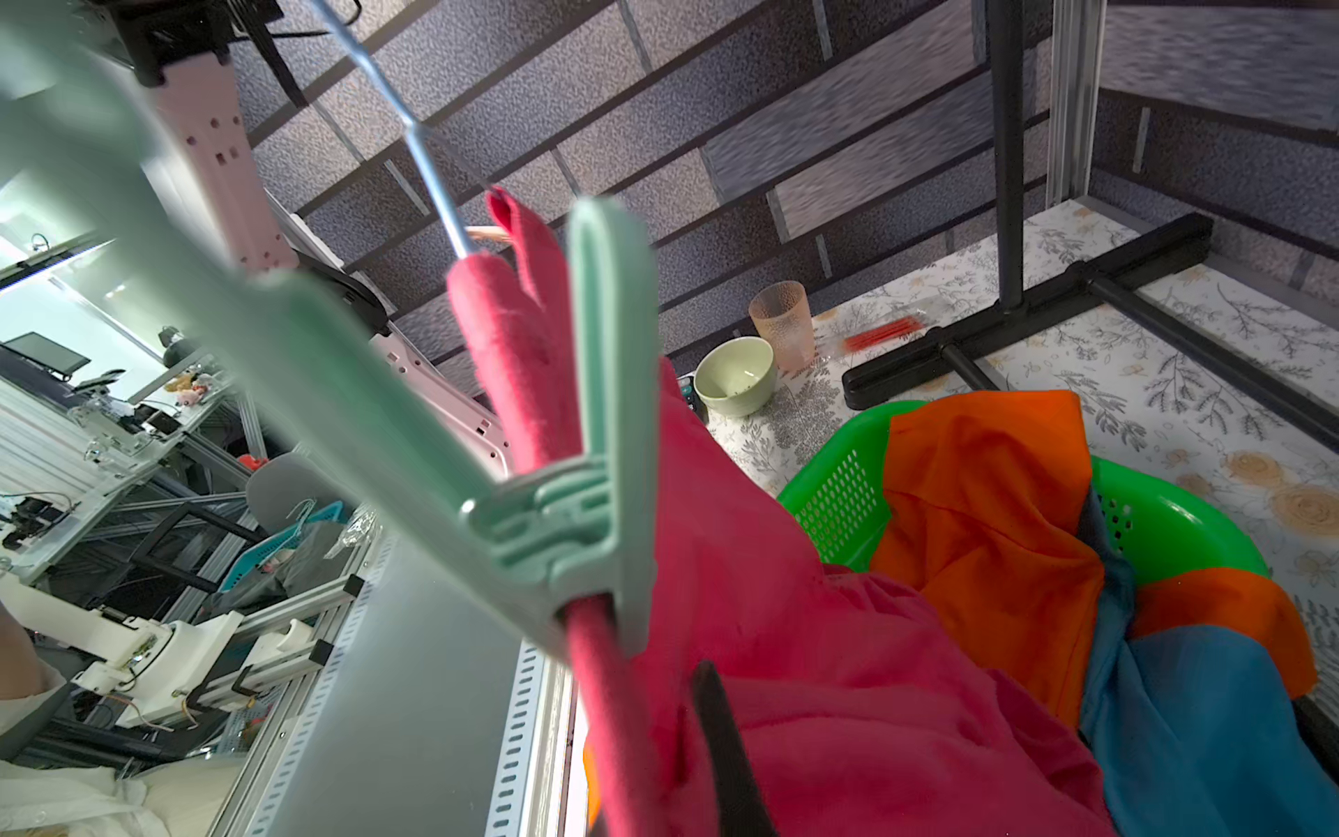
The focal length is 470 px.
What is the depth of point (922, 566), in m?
0.381
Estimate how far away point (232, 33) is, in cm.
29.1
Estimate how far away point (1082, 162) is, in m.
0.646
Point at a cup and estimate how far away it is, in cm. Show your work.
Pixel: (778, 309)
Edge pixels: (769, 286), (806, 365)
Span in pixels = √((806 - 769)² + (365 - 286)²) = 87 px
True span ≈ 11.5 cm
Depth = focal length · true span / span in pixels = 470 · 11.5 / 87 = 62.1 cm
